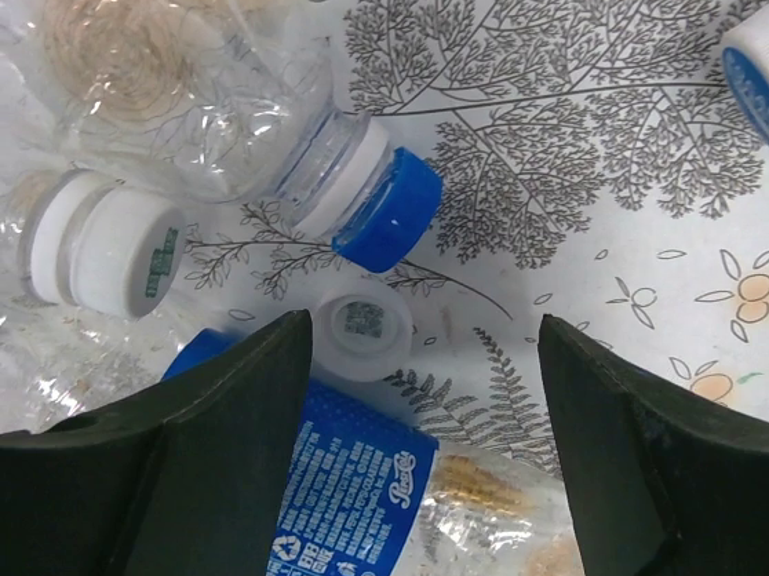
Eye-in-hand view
Q1. If a robot used the small white bottle cap at column 105, row 256's position as its estimate of where the blue cap at column 390, row 223 is, which way would that estimate be off in the image, left or right?
A1. Left

Q2. To decrease the gap between the blue cap at column 390, row 223 and the small white bottle cap at column 105, row 256 by moving only the blue cap at column 390, row 223, do I sweep it left or right in the image?
A2. Left

